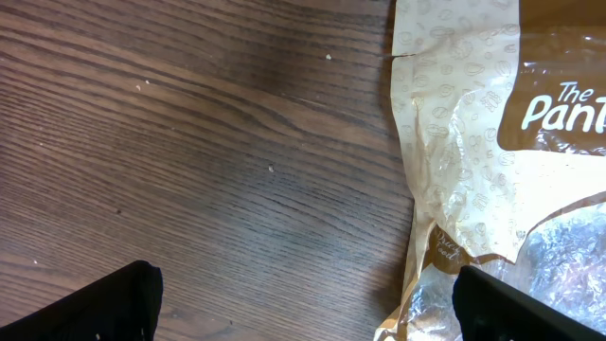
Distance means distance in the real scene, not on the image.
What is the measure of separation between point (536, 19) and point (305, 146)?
0.105 metres

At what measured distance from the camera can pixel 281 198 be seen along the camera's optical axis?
0.562 ft

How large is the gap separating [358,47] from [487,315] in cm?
11.2

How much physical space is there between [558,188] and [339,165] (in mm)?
92

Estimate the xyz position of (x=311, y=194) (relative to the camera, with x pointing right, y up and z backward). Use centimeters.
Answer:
(0.5, -1.3, -16.8)

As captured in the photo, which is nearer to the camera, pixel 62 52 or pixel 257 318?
pixel 62 52

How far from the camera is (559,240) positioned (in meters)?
0.127

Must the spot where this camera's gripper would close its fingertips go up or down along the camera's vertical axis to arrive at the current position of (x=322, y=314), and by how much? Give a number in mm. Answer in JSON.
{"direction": "down", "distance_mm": 59}

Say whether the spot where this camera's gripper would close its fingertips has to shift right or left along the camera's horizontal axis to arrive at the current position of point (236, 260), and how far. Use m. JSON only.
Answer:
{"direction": "left", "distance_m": 0.041}

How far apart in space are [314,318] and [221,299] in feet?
0.210

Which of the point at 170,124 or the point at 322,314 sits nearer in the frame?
the point at 170,124

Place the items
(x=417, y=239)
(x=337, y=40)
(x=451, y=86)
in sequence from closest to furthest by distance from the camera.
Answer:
(x=451, y=86), (x=337, y=40), (x=417, y=239)

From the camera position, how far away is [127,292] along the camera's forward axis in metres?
0.082

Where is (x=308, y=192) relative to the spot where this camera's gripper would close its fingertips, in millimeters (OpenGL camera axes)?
(4, 22, -72)

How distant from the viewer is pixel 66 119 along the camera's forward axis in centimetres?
17.4

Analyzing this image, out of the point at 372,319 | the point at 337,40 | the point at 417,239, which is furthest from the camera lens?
the point at 372,319

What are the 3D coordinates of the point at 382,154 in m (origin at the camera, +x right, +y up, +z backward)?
(0.039, 0.008, -0.154)

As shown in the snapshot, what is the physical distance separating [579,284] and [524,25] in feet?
0.357

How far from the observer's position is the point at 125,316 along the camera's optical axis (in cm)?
8.2

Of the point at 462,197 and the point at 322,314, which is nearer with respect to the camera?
the point at 462,197

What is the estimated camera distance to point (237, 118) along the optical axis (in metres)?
0.158

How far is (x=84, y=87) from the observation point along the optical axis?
16.4cm

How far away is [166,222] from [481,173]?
0.566 ft

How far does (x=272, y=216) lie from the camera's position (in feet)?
0.579

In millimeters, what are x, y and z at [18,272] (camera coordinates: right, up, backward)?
(-212, -75, -227)

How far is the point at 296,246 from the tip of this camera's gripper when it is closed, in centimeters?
8.7

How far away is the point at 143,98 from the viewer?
162 millimetres
